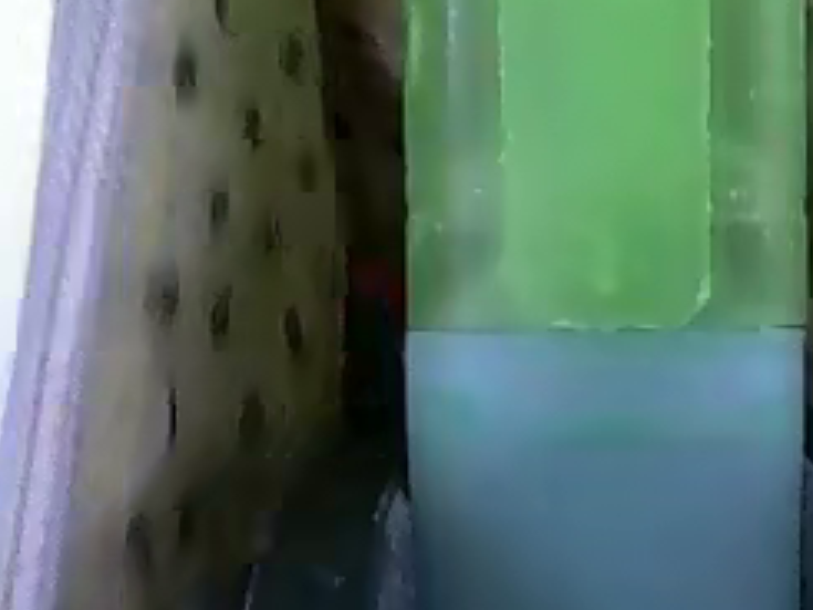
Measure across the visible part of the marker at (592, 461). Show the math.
True size ≈ 2.4 cm
Opposite edges: (410, 463), (798, 460)
Size in pixels = √((798 − 410)² + (463 − 460)²) = 388 px
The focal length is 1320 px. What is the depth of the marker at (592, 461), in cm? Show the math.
Depth = focal length × true size ÷ size in pixels = 1320 × 2.4 ÷ 388 = 8.2 cm
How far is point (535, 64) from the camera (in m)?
0.080
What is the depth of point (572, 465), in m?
0.082
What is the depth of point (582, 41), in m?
0.079
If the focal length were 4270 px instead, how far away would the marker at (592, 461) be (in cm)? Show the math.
Depth = focal length × true size ÷ size in pixels = 4270 × 2.4 ÷ 388 = 26.4 cm
